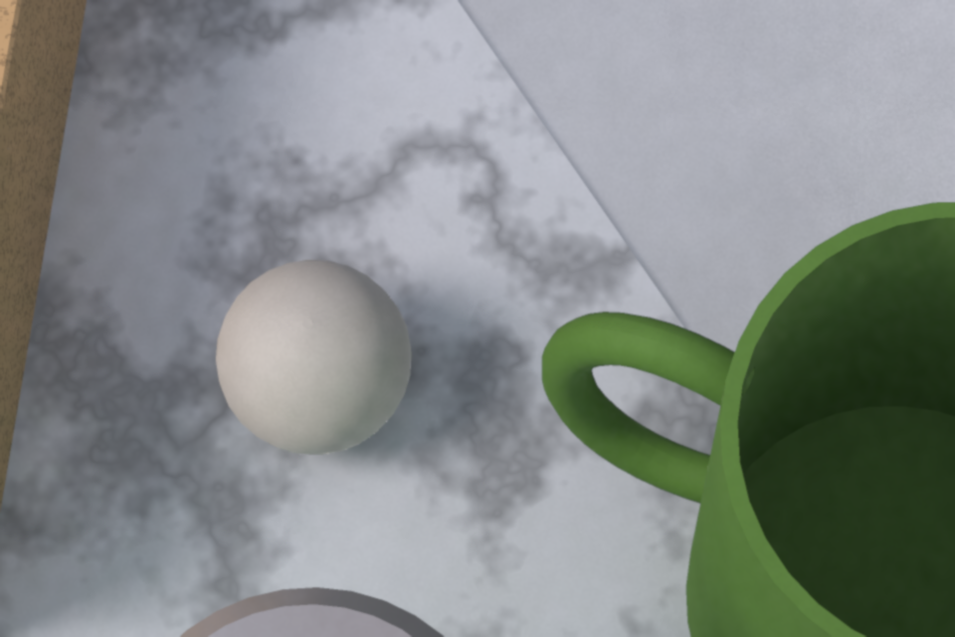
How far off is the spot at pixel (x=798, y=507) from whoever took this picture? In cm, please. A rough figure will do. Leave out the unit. 61
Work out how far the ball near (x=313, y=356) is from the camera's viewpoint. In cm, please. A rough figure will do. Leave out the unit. 59
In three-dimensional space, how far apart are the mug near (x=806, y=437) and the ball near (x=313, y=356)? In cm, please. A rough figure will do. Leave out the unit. 11
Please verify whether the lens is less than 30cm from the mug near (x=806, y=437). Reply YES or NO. NO.
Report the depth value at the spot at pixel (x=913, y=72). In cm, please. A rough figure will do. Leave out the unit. 65
